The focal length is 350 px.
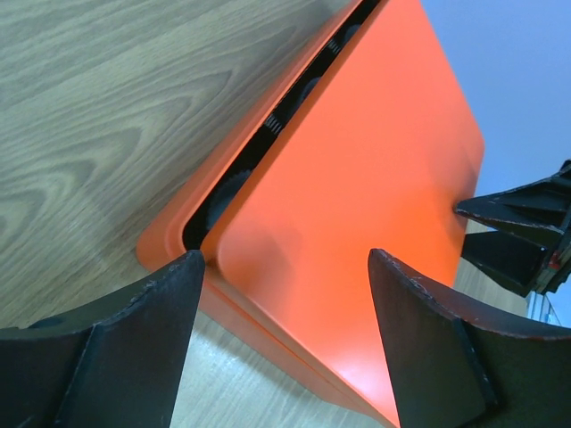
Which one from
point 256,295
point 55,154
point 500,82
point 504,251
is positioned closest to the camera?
point 256,295

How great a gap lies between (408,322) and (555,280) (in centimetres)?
27.7

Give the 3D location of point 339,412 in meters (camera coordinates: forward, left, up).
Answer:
(0.277, -0.041, -0.157)

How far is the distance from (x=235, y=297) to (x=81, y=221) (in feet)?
0.317

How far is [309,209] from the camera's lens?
0.625 feet

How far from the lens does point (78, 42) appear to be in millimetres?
200

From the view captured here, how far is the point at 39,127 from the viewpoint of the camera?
0.182 meters

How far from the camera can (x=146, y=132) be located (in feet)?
0.712

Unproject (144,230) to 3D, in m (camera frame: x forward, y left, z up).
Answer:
(0.203, 0.084, -0.008)

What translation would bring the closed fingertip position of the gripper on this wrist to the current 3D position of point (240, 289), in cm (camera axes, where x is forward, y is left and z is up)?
(0.6, 2.0, -1.5)

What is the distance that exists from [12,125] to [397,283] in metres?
0.198

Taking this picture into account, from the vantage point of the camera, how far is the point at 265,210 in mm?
171

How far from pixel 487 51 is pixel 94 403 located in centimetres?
52.1

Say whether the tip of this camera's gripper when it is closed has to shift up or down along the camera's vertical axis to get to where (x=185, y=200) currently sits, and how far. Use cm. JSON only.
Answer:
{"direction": "up", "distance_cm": 2.6}

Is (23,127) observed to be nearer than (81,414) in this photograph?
No

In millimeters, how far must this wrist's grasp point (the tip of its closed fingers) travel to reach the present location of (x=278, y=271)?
24

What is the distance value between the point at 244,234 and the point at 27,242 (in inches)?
4.31

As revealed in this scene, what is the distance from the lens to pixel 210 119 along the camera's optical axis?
0.247 metres

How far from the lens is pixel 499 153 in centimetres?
49.5

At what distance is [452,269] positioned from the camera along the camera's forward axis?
0.970ft

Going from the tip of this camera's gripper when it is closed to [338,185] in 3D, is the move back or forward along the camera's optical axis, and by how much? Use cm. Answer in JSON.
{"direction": "forward", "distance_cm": 6.0}

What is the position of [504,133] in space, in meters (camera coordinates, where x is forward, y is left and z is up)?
(0.475, -0.297, 0.115)

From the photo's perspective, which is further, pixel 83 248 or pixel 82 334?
pixel 83 248

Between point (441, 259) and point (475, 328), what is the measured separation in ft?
0.776

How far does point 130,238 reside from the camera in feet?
0.660

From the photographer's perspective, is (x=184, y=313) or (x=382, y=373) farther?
(x=382, y=373)

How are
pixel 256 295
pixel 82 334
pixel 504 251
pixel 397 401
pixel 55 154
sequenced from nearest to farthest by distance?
pixel 82 334, pixel 397 401, pixel 256 295, pixel 55 154, pixel 504 251
